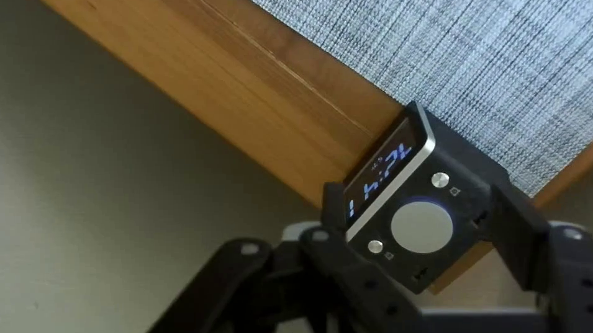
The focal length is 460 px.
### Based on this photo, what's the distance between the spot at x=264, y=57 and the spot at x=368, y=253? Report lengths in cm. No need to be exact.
16 cm.

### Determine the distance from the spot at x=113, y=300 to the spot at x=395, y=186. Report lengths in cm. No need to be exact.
33 cm.

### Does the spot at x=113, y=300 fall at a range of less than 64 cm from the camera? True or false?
True.

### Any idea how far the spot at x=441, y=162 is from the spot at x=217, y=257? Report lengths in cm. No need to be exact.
18 cm.

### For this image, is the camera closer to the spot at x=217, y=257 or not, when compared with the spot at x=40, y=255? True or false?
True.

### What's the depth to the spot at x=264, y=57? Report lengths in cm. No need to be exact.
33 cm.

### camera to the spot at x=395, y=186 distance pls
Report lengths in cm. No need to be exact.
27 cm.

